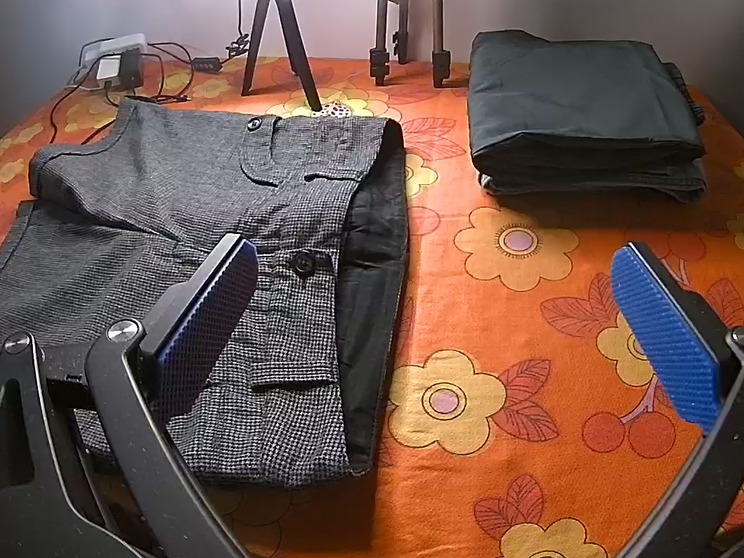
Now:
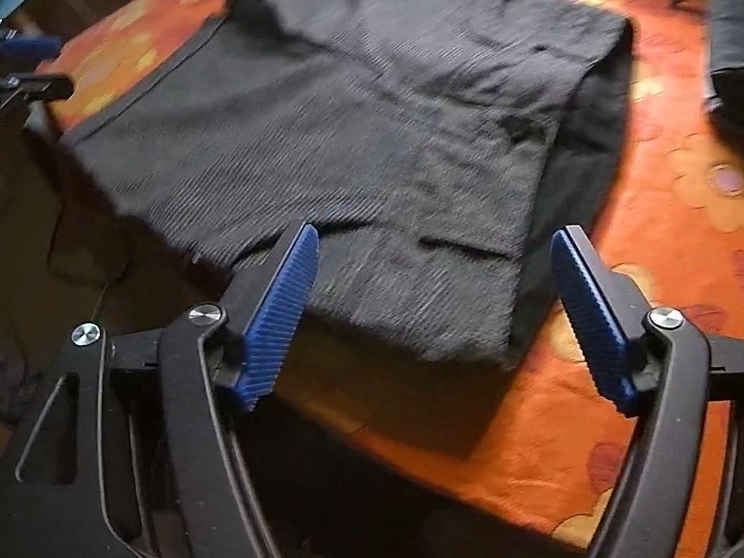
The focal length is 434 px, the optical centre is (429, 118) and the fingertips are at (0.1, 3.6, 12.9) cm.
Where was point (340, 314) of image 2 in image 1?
[212, 467]
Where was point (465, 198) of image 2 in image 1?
[278, 341]
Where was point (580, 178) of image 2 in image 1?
[373, 292]
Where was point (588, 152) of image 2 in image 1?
[374, 265]
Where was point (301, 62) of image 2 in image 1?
[109, 242]
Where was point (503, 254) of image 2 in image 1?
[322, 382]
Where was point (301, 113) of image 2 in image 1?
[121, 294]
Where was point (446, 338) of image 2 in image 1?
[301, 464]
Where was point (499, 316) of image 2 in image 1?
[335, 434]
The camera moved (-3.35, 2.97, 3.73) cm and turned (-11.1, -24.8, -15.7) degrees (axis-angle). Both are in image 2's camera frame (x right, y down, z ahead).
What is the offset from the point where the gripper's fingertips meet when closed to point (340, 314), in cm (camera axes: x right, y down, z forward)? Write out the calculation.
Match in image 1: (212, 467)
Lens distortion: too large to triangulate
Estimated depth ≈ 18.2 cm
Right of the camera ≈ -4.1 cm
Down from the camera ≈ 9.0 cm
From the fingertips = (right, down, depth) - fingertips = (-4.1, 9.0, 18.2) - (0.1, 3.6, 12.9) = (-4.2, 5.4, 5.3) cm
Between the fingers? no
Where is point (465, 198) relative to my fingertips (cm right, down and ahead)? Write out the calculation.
Match in image 1: (278, 341)
Lens distortion: too large to triangulate
Estimated depth ≈ 25.7 cm
Right of the camera = (x - centre x) * depth / focal length = (465 - 429) * 25.7 / 434 = 2.1 cm
Down from the camera = (y - centre y) * depth / focal length = (198 - 118) * 25.7 / 434 = 4.7 cm
From the fingertips = (right, down, depth) - fingertips = (2.1, 4.7, 25.7) - (0.1, 3.6, 12.9) = (2.0, 1.1, 12.8) cm
Between the fingers? no
